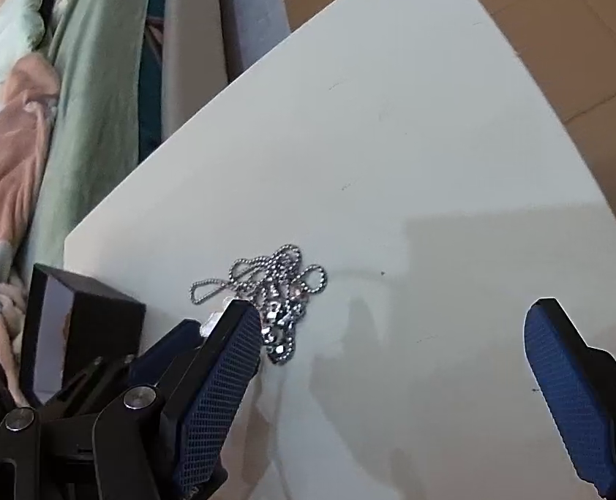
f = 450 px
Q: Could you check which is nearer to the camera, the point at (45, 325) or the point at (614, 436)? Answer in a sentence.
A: Of the point at (614, 436) and the point at (45, 325), the one nearer the lens is the point at (614, 436).
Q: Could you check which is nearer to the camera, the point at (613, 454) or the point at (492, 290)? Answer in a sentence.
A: Of the point at (492, 290) and the point at (613, 454), the one nearer the lens is the point at (613, 454).
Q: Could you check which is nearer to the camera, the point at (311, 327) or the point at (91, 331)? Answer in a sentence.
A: Of the point at (91, 331) and the point at (311, 327), the one nearer the lens is the point at (311, 327).
